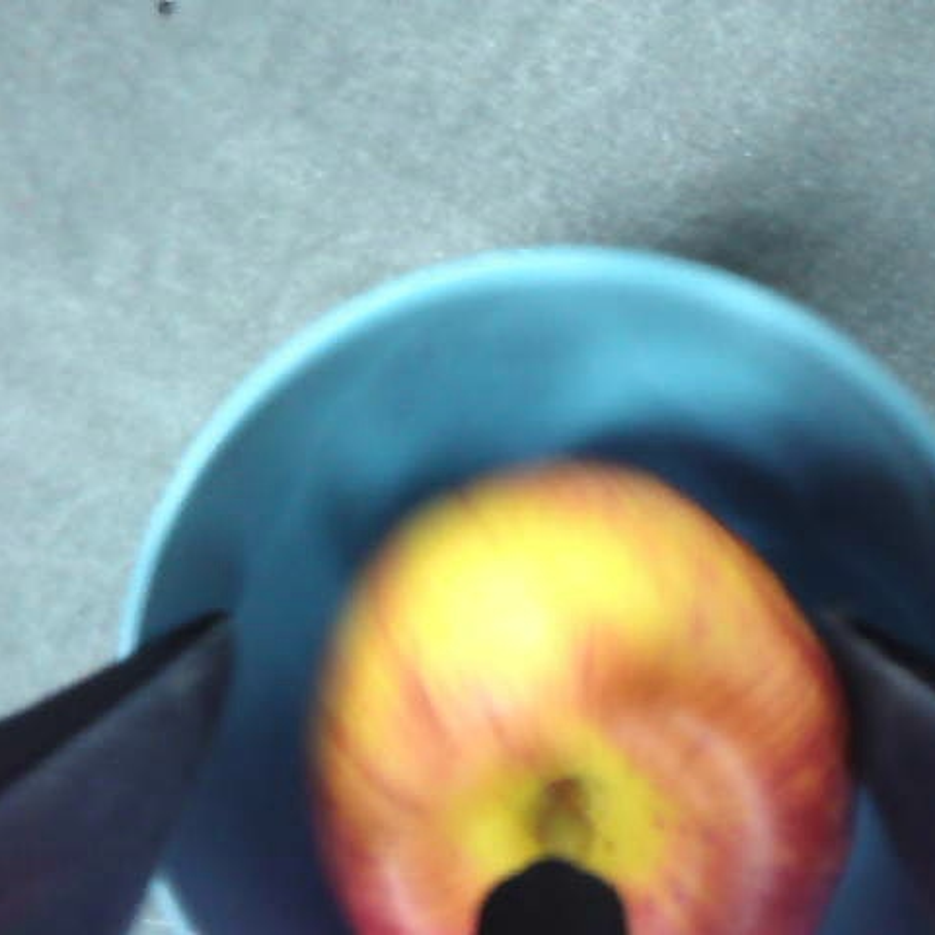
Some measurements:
What lateral and vertical jog brings the TCP onto the line toward the blue bowl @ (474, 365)? (Unit: cm) Roughly is fine. Number only. Use signs: + is right and up.
(-1, 4)
Report the distance the blue bowl lies ahead of the fingertips along the gripper's heading. (Unit: cm) Roughly is fine. Number only.
2
Camera-to-apple range? (Unit: cm) Roughly is fine. Number only.
11
